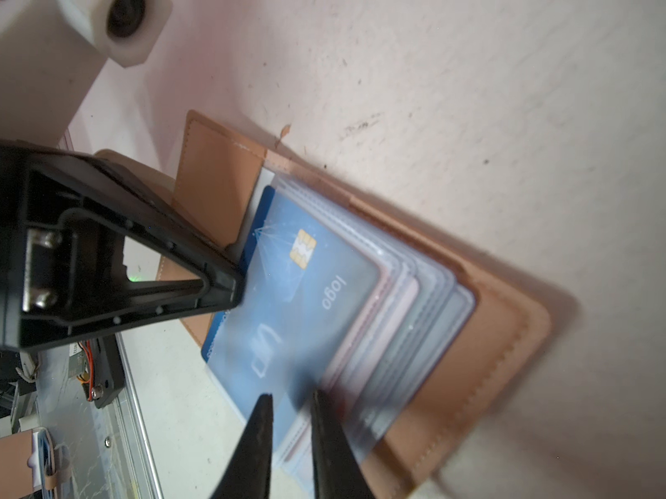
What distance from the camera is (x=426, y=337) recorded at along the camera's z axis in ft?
0.267

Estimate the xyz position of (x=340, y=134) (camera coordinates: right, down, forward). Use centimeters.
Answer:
(0.2, -3.6, 9.6)

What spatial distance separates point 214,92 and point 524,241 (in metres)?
0.141

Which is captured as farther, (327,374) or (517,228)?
(327,374)

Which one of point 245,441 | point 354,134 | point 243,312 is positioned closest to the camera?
point 245,441

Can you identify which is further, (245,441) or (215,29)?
(215,29)

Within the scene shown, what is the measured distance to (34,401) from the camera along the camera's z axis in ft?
1.588

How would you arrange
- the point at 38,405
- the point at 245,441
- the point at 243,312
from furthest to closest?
1. the point at 38,405
2. the point at 243,312
3. the point at 245,441

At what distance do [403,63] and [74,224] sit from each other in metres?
0.118

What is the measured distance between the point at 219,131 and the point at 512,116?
109mm

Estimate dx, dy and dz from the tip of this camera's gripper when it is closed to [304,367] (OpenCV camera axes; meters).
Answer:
(0.004, -0.011, 0.006)

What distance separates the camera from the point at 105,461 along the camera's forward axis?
25.6cm

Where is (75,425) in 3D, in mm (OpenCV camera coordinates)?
(-336, 216, 319)

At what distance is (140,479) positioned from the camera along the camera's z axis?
0.701 feet

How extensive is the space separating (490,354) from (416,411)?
0.026 metres

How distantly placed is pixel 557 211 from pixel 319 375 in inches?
3.04

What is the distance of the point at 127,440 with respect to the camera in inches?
8.81

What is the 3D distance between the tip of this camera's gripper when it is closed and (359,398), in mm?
24

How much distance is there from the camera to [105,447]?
0.254m

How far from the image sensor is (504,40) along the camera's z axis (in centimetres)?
7.2

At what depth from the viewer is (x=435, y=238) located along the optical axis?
3.29 inches

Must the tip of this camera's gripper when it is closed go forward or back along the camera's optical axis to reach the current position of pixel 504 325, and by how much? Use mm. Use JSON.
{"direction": "back", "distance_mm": 19}

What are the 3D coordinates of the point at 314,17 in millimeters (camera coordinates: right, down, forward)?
(-7, -77, 98)

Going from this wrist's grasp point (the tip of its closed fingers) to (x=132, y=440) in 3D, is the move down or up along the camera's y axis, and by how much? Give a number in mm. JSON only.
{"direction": "down", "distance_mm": 105}

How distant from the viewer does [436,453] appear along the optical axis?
83mm

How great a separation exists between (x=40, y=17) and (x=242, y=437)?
0.133m

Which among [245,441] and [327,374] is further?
[327,374]
